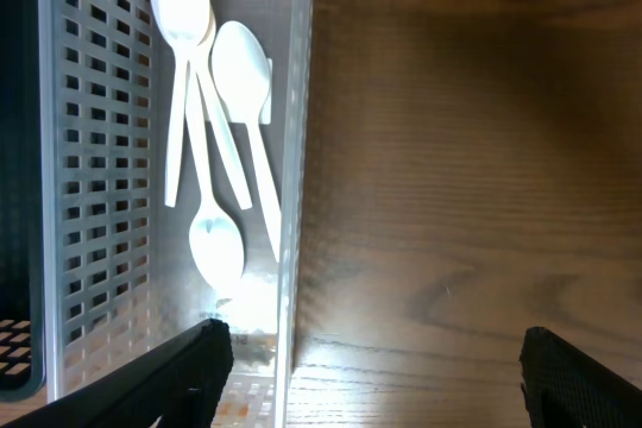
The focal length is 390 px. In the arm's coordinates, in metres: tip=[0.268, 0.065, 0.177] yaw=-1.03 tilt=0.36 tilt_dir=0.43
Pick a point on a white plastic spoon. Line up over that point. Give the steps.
White plastic spoon: at (216, 247)
Where the gripper would land: (364, 240)
Gap right in the picture ~ -0.105 m
Gap up in the picture ~ -0.004 m
Picture right, in the arm's axes = (cos(yaw), sin(yaw)) = (cos(-1.03), sin(-1.03)) = (0.515, -0.857)
Picture up, in the arm's axes = (-sin(yaw), cos(yaw)) = (0.857, 0.515)
Move = gap right * picture right + gap up * picture up = -0.105 * (0.515, -0.857) + (-0.004) * (0.857, 0.515) = (-0.058, 0.088) m
Goal = tip + move = (0.268, 0.065) + (-0.058, 0.088) = (0.210, 0.153) m
Length of the move = sqrt((-0.058)**2 + 0.088**2) = 0.105 m
Lined up before the move (within 0.02 m)? 0.105 >= 0.02, so no
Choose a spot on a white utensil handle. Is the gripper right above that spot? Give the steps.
White utensil handle: at (266, 189)
Where the gripper would land: (364, 240)
Gap right in the picture ~ -0.069 m
Gap up in the picture ~ 0.037 m
Picture right, in the arm's axes = (cos(yaw), sin(yaw)) = (cos(-1.03), sin(-1.03)) = (0.515, -0.857)
Picture up, in the arm's axes = (-sin(yaw), cos(yaw)) = (0.857, 0.515)
Move = gap right * picture right + gap up * picture up = -0.069 * (0.515, -0.857) + 0.037 * (0.857, 0.515) = (-0.004, 0.078) m
Goal = tip + move = (0.268, 0.065) + (-0.004, 0.078) = (0.264, 0.143) m
Length of the move = sqrt((-0.004)**2 + 0.078**2) = 0.078 m
Lined up (within 0.02 m)? 0.078 >= 0.02, so no
